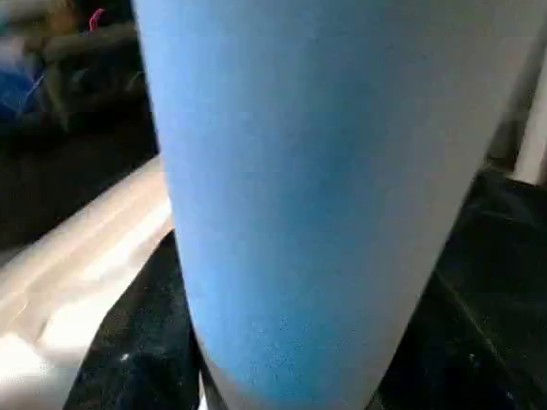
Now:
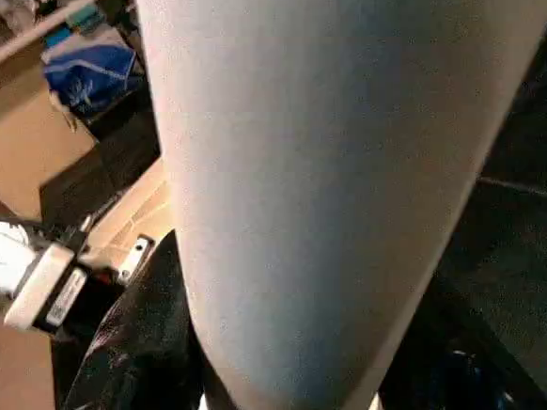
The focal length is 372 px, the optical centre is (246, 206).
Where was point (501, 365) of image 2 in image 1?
on the gripper
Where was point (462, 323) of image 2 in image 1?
on the gripper
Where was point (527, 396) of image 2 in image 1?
on the gripper
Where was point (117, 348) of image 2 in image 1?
on the gripper
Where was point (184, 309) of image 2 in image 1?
on the gripper
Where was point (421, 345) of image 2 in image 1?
on the gripper
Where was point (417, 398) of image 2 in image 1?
on the gripper
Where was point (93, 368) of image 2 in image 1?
on the gripper
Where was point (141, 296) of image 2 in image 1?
on the gripper
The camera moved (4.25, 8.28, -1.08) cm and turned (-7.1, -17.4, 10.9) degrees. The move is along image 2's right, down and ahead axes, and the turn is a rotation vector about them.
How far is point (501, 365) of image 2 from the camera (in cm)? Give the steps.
In image 1: it moves with the camera, so can't triangulate
Depth ≈ 6.2 cm
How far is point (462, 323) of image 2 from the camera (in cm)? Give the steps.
In image 1: it moves with the camera, so can't triangulate
Depth ≈ 7.0 cm
